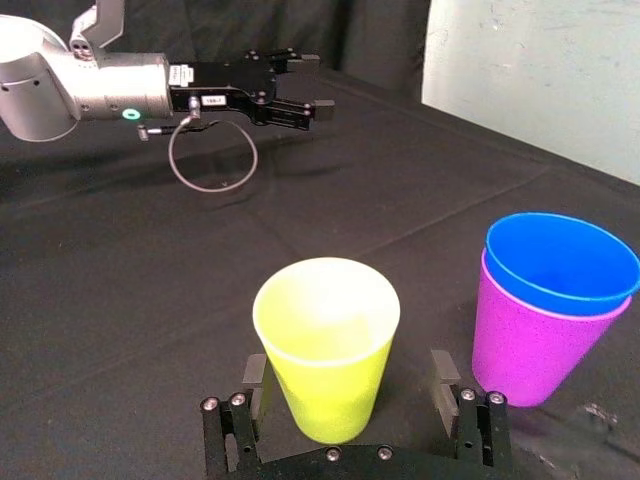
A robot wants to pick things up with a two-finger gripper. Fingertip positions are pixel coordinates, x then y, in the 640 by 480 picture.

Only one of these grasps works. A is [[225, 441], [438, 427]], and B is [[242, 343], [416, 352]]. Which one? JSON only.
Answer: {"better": "B", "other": "slips"}

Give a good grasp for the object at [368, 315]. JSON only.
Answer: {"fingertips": [[239, 350], [416, 342]]}

